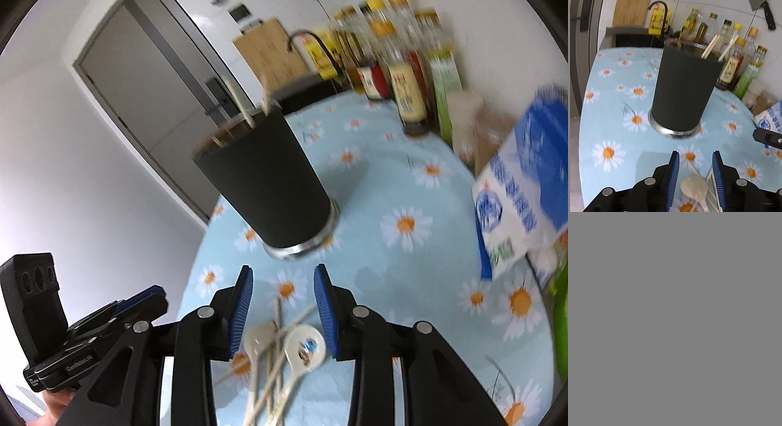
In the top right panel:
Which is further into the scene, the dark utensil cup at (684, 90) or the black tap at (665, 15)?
Probably the black tap.
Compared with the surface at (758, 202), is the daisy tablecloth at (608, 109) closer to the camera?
no
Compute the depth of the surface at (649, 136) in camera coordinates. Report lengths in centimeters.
Close to 26.6 centimeters.
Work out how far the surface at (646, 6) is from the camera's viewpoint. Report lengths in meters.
Close to 0.884 meters.
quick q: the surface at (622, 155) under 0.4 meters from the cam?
yes
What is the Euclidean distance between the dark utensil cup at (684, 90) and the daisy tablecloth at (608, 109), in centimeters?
Estimated: 18.7 centimeters.
